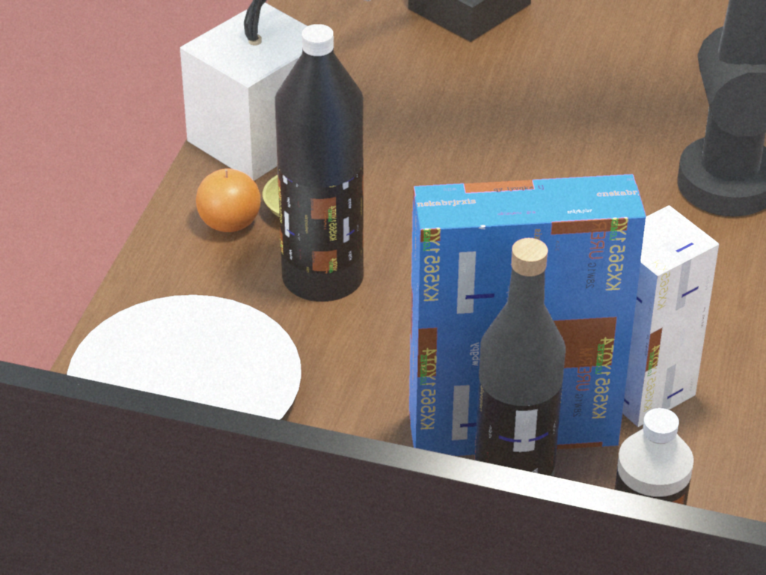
Operator: how far away is the box at (477,290) from the camera in this shot
Tell me briefly.
Robot: The depth at the box at (477,290) is 5.8ft.
Operator: Calculate the distance from the box at (477,290) to the bottle at (521,373). Answer in a sentence.
Robot: The estimated distance from the bottle at (521,373) to the box at (477,290) is 0.3ft.
Operator: Please report the distance between the lens and the bottle at (521,373). Tell me briefly.
Robot: Measured from the camera, the bottle at (521,373) is 5.6ft away.
Operator: Would you say pixel (704,178) lies more than 3ft from where the camera is?
Robot: Yes
Operator: I'd like the distance from the camera to pixel (627,470). Tell me briefly.
Robot: The range from the camera to pixel (627,470) is 5.7ft.
Operator: Quick check: how far is pixel (704,178) from pixel (718,108)? Tell me briefly.
Robot: Between pixel (704,178) and pixel (718,108), the distance is 0.4ft.
Operator: Range to pixel (693,345)? Tell me briefly.
Robot: Measured from the camera, pixel (693,345) is 6.3ft away.
